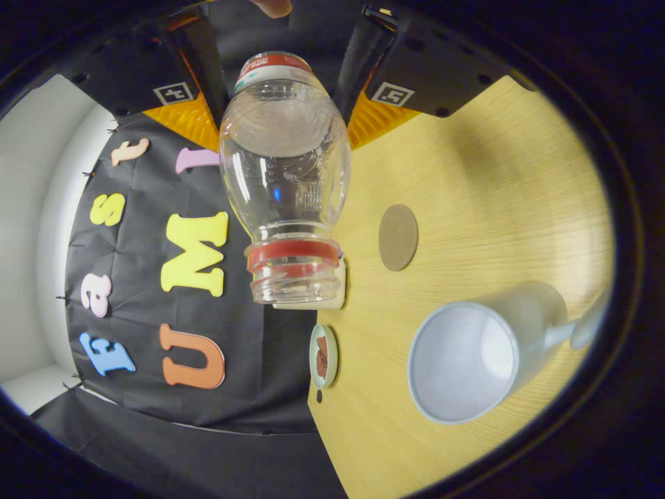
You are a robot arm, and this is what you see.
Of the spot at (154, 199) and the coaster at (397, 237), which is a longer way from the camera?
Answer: The spot at (154, 199).
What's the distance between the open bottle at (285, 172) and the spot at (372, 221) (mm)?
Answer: 316 millimeters.
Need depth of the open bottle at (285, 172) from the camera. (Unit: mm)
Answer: 82 millimeters.
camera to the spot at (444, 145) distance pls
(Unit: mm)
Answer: 207 millimeters.
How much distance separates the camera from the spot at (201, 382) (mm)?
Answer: 678 millimeters.
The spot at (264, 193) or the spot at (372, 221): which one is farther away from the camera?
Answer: The spot at (372, 221).
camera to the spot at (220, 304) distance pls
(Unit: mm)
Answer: 741 millimeters.
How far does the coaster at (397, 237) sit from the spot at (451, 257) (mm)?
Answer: 108 millimeters.
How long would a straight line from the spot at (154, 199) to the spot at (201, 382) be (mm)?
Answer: 947 millimeters.
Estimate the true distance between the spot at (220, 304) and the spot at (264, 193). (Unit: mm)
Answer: 803 millimeters.
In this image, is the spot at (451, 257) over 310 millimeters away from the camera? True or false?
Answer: False.
